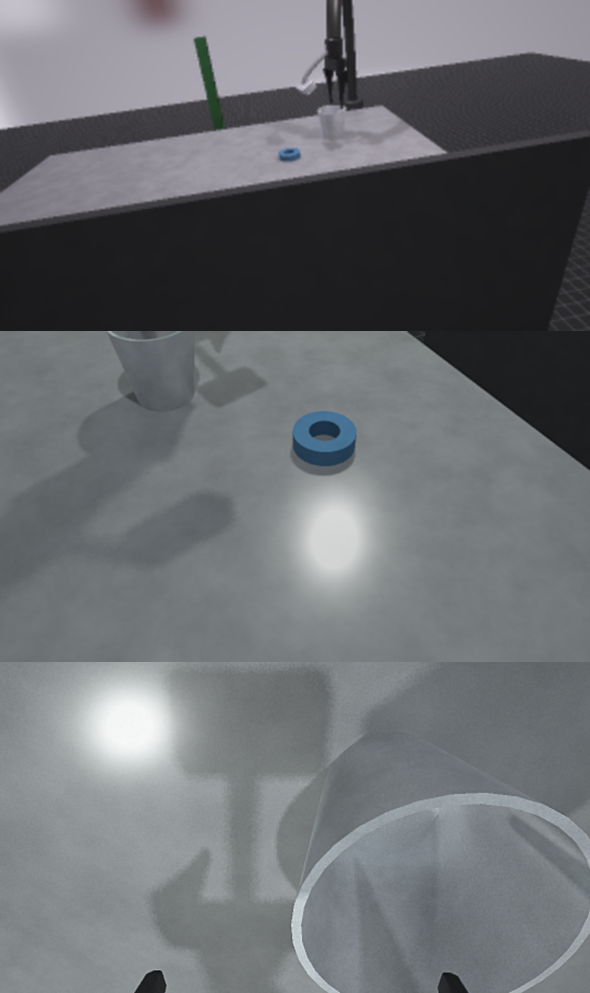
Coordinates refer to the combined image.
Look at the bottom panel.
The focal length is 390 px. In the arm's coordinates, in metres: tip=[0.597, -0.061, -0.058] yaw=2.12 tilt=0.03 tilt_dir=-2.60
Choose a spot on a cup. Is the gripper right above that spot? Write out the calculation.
Cup: pixel (436, 881)
Going straight down, the gripper lands at: (301, 921)
Error right in the image ≈ 0.064 m
Error up in the image ≈ -0.028 m (measured parallel to the ground, though from here the point appears above the landing spot)
Image right, in the arm's axes = (cos(yaw), sin(yaw)) = (cos(2.12), sin(2.12)) = (-0.522, 0.853)
Image up, in the arm's axes = (-sin(yaw), cos(yaw)) = (-0.853, -0.522)
Move = error right × image right + error up × image up = 0.064 × (-0.522, 0.853) + (-0.028) × (-0.853, -0.522) = (-0.010, 0.069) m
New position = tip + move = (0.597, -0.061) + (-0.010, 0.069) = (0.587, 0.008) m
Length of the move = √((-0.010)² + 0.069²) = 0.070 m
Lined up (within 0.02 m)? 0.070 ≥ 0.02, so no
